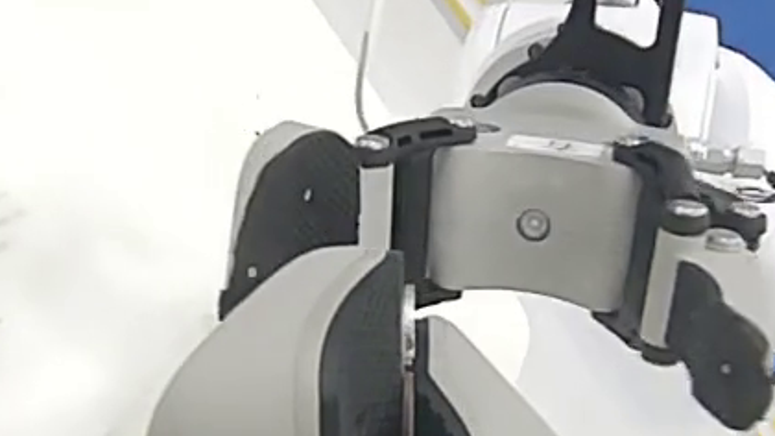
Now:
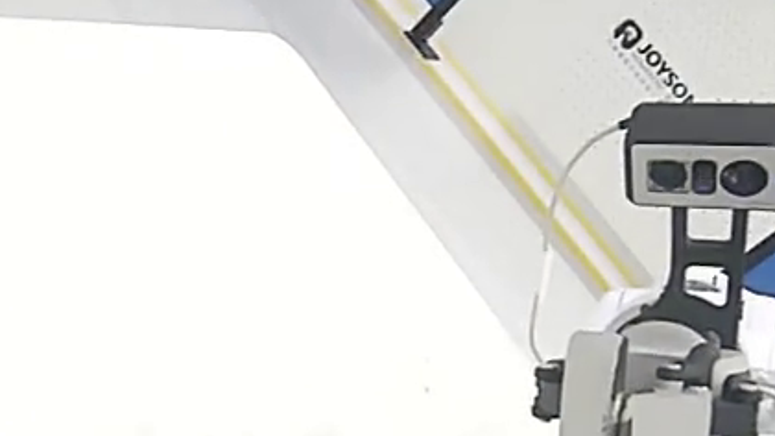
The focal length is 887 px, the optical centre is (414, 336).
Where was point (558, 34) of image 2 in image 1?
out of view
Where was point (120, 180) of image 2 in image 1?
out of view
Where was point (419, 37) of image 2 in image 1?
out of view
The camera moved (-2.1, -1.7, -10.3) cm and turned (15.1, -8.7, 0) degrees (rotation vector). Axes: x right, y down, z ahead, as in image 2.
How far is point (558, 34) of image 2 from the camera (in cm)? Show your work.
In image 1: out of view, so can't triangulate
Depth ≈ 307.8 cm
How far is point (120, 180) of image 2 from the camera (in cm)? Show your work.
In image 1: out of view, so can't triangulate
Depth ≈ 50.9 cm
